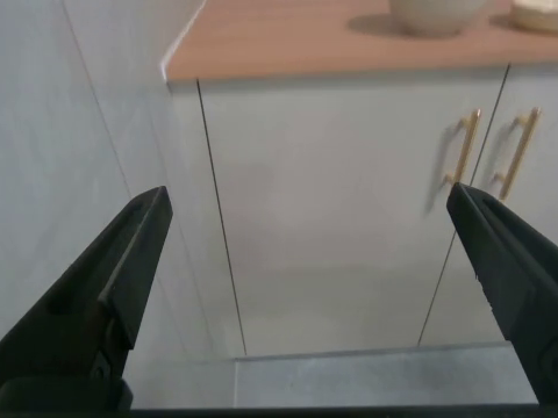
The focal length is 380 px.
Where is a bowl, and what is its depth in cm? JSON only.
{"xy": [433, 17], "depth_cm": 46.0}
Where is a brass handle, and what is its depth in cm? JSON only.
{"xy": [526, 121], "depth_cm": 51.6}
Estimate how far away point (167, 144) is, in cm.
42.7
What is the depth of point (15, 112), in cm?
18.9
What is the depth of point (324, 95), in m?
0.472
